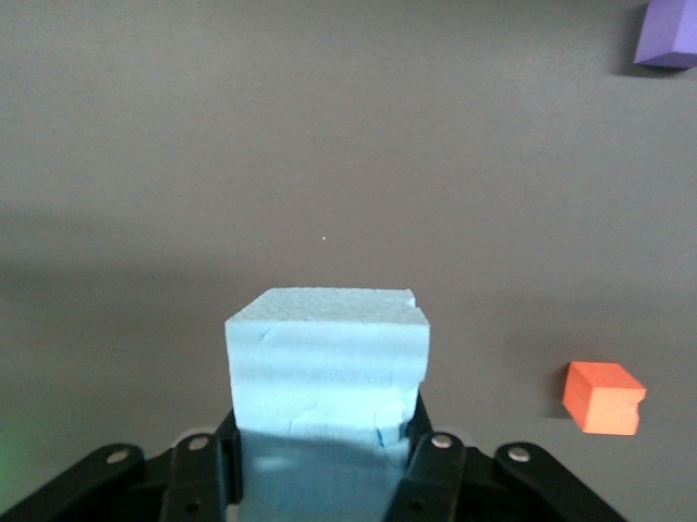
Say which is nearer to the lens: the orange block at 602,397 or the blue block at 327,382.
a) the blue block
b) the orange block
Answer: a
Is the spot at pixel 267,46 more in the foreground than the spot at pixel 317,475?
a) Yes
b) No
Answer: b
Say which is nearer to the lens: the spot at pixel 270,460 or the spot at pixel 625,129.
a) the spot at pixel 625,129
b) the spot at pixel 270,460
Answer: b
